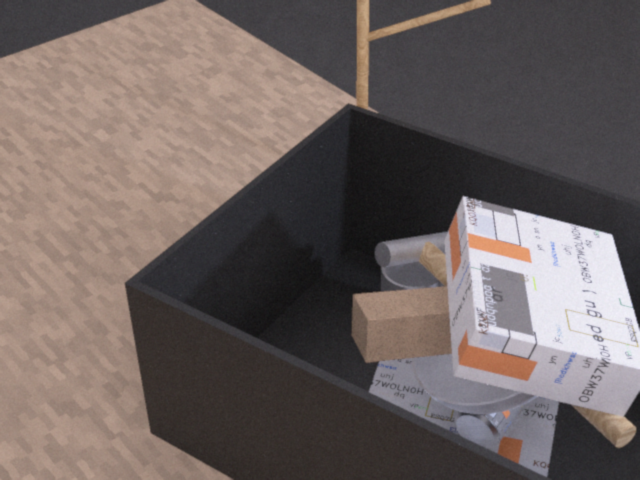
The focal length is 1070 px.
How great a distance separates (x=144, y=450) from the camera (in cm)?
116.8

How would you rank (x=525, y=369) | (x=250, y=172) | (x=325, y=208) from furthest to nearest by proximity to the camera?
(x=250, y=172) → (x=325, y=208) → (x=525, y=369)

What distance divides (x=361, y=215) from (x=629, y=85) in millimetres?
1810

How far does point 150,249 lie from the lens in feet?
4.726

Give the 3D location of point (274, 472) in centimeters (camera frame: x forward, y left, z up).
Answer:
(107.7, 4.6, -23.4)

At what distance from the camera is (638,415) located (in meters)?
1.191

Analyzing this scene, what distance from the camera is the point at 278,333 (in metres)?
1.304

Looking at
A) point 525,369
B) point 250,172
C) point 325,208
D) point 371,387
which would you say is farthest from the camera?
point 250,172

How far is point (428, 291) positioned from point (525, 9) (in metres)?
2.410

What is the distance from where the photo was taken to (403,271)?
4.258ft

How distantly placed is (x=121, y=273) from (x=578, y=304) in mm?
640

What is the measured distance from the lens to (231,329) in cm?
99.5

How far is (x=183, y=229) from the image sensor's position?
147.4 centimetres

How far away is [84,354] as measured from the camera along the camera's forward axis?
128.6cm

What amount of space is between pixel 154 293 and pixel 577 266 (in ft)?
1.362

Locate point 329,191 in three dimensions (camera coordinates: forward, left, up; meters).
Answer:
(1.324, -0.012, 0.060)

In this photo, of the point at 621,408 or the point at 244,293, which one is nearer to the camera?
the point at 621,408

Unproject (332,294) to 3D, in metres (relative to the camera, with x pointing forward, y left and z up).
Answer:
(1.358, -0.016, -0.069)

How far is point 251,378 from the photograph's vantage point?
3.313 feet

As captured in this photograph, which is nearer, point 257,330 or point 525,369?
point 525,369

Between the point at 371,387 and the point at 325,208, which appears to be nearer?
the point at 371,387

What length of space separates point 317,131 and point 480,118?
165.3 cm

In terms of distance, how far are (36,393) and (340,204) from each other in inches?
17.14
